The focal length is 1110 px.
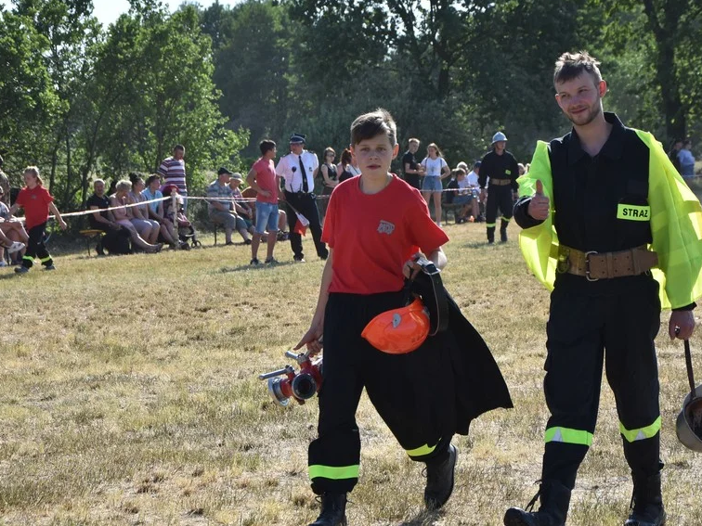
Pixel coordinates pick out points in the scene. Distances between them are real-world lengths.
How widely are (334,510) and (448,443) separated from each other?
0.61 meters

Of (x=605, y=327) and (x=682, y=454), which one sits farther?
(x=682, y=454)

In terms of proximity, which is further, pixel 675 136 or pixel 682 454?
pixel 675 136

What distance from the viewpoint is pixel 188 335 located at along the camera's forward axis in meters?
11.0

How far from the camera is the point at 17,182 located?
2846cm

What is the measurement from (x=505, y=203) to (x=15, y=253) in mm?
8480

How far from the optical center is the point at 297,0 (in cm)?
4818

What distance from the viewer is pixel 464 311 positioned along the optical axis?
11.8 m

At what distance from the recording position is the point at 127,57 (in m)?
33.3

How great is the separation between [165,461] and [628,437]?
2667 millimetres

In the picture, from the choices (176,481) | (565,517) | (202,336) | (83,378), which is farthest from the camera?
(202,336)

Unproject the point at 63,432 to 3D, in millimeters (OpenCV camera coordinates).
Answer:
(-1808, 1069, 7028)

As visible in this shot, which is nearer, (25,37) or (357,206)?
(357,206)

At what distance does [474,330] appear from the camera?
4.98m

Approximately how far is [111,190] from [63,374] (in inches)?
624

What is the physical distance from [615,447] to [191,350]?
5.03 m

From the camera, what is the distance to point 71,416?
24.9 ft

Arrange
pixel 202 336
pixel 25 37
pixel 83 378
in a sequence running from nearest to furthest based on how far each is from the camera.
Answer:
pixel 83 378 < pixel 202 336 < pixel 25 37

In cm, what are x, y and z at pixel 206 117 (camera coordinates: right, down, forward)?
(-543, -548, 4178)

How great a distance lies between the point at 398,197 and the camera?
4878mm

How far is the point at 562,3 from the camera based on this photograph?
47815mm

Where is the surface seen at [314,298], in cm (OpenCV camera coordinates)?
(-42, 41, 1285)

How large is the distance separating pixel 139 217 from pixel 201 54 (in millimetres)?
20425
